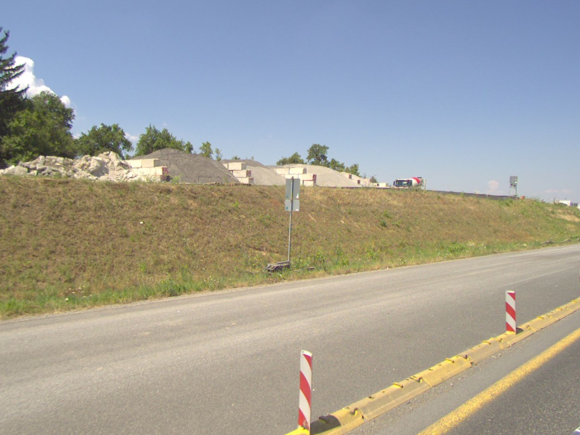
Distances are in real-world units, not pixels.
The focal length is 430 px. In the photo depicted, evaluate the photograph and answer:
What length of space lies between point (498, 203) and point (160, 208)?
1380 inches

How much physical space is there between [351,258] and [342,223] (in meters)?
3.86

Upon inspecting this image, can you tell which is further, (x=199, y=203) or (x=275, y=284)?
(x=199, y=203)

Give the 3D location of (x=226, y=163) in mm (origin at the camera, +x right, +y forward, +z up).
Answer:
(-5688, 38207, 4631)

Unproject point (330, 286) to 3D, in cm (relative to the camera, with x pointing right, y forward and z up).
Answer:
(85, 969, -145)

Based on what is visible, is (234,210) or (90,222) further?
(234,210)

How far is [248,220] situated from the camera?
16.3 meters

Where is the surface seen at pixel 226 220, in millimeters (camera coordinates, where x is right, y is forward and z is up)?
(-2346, 15644, -118)

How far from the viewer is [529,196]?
53.1 metres

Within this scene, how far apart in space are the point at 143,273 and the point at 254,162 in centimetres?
3304

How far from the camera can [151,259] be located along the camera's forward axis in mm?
11697

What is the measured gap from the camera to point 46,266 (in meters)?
9.68

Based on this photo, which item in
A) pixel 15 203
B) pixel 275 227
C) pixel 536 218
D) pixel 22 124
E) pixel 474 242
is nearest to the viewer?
pixel 15 203

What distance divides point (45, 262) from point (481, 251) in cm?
1846

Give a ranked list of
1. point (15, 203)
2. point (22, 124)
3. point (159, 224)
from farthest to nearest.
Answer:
point (22, 124)
point (159, 224)
point (15, 203)

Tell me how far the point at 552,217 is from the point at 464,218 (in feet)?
71.5

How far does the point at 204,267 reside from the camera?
40.7 ft

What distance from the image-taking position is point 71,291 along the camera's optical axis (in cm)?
812

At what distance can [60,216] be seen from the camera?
37.9 feet

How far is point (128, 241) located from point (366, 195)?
658 inches

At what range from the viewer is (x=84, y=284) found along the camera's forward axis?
26.2 feet

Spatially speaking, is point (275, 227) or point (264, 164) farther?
point (264, 164)

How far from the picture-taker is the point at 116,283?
9.92 metres
